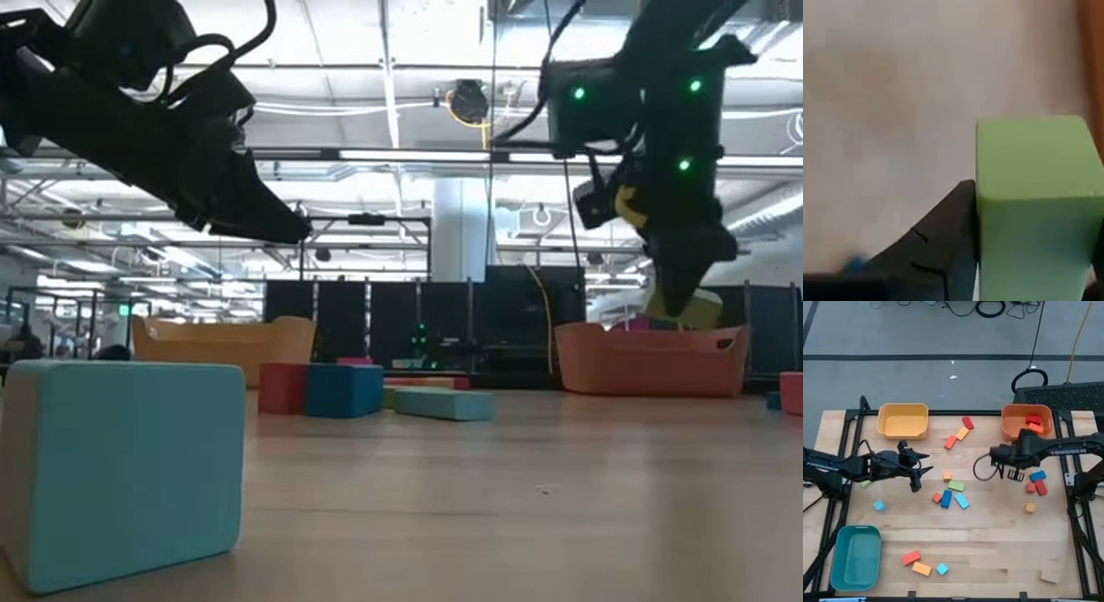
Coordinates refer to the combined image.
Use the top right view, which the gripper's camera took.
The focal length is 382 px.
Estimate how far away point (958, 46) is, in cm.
18.1
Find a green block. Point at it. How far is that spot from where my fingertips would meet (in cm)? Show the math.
Where the fingertips would meet: pixel (1031, 192), depth ≈ 10.9 cm
Green block: pixel (1039, 211), depth ≈ 8.4 cm
Ahead = object depth - fingertip depth = 8.4 - 10.9 = -2.5 cm
Right of the fingertips ≈ -0.1 cm
Down from the fingertips ≈ 0.0 cm
Total distance = sqrt(ahead^2 + right^2 + down^2) = sqrt((-2.5)^2 + (-0.1)^2 + 0.0^2) = 2.5 cm
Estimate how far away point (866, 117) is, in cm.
16.8
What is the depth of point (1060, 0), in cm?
20.3
